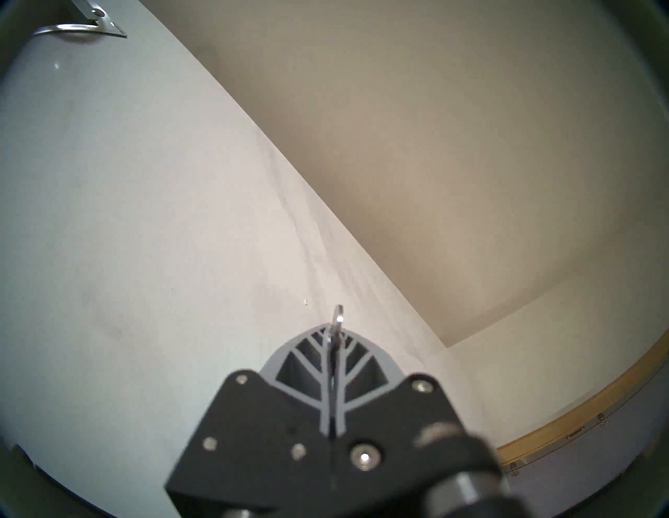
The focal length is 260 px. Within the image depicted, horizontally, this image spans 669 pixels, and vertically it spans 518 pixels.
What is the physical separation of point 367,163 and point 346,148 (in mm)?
87

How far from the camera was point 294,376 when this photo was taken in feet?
0.312

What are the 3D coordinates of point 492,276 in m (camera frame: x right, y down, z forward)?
(0.756, 0.076, 1.154)

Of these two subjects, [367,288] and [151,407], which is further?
[367,288]

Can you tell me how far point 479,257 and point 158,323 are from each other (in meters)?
1.210

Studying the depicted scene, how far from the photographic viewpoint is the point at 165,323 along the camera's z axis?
6.83 inches

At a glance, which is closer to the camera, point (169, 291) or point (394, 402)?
point (394, 402)

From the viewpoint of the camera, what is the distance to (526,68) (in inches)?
26.35

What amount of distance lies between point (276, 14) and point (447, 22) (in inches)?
20.35

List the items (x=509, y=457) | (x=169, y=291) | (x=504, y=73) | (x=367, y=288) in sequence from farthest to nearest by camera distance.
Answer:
(x=509, y=457)
(x=504, y=73)
(x=367, y=288)
(x=169, y=291)

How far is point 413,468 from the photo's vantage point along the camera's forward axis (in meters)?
0.047

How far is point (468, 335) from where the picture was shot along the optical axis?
1.383 m

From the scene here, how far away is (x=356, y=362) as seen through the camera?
0.324ft

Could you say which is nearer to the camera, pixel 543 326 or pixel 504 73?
pixel 504 73

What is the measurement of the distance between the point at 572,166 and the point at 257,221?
122.3cm

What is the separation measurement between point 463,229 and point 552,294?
728mm

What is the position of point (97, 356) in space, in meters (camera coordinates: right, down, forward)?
(-0.138, 0.056, 0.122)

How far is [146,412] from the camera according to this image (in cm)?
12.9

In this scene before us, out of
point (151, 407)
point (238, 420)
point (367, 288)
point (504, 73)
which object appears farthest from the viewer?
point (504, 73)

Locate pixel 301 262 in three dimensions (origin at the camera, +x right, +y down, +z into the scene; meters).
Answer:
(-0.052, 0.004, 0.419)

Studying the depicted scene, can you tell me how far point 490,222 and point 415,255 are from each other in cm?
33.4

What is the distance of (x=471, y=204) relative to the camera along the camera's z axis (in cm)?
95.2

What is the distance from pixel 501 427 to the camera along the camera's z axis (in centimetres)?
98.5
